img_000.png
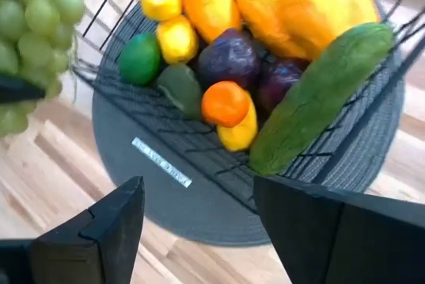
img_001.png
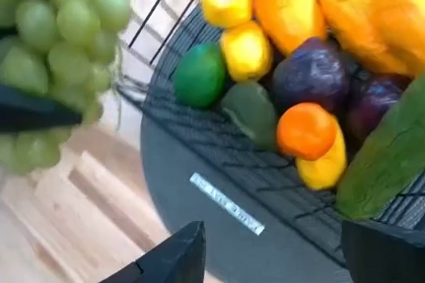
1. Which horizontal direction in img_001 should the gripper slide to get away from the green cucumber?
Left.
